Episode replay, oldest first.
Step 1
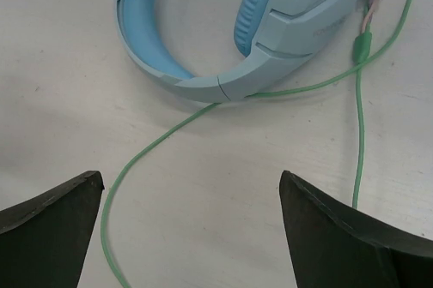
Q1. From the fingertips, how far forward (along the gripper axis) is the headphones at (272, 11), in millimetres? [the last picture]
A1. approx. 127 mm

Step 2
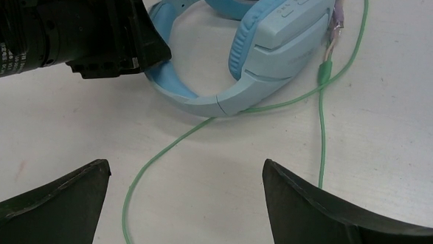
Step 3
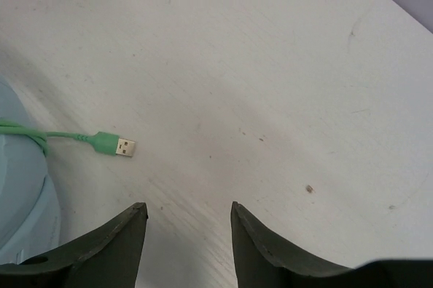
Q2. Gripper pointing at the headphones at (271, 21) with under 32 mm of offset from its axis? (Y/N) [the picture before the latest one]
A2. N

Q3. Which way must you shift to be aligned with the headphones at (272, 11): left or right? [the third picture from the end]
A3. right

